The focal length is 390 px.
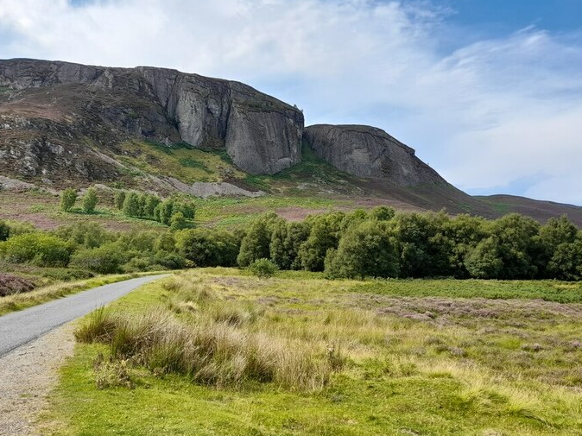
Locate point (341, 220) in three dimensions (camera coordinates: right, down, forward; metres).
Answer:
(9.58, 0.61, 73.38)

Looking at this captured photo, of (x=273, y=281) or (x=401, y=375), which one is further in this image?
(x=273, y=281)

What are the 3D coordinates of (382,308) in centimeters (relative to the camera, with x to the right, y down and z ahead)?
(672, 667, 2799)

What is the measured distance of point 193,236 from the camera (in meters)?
78.0

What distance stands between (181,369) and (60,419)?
4.08m

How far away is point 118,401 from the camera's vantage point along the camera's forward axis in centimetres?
680

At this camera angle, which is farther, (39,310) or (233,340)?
(39,310)

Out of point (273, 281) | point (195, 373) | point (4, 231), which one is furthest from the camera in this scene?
point (4, 231)

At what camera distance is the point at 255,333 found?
1414 cm

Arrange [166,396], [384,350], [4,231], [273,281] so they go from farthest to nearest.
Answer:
[4,231], [273,281], [384,350], [166,396]

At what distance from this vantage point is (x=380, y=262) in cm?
5765

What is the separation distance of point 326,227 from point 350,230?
972cm

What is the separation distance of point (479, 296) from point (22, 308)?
3817 centimetres

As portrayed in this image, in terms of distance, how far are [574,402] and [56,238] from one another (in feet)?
188

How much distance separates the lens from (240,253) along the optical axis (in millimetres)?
75633

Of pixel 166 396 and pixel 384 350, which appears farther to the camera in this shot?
pixel 384 350

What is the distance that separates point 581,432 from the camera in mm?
7908

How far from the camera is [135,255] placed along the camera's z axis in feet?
228

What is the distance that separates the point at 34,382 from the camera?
24.4ft

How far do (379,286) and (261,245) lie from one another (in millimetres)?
33372

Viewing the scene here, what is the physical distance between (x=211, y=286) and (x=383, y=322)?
68.6 ft

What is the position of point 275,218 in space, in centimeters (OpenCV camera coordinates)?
(-328, 31, 7991)

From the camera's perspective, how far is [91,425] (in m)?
5.61
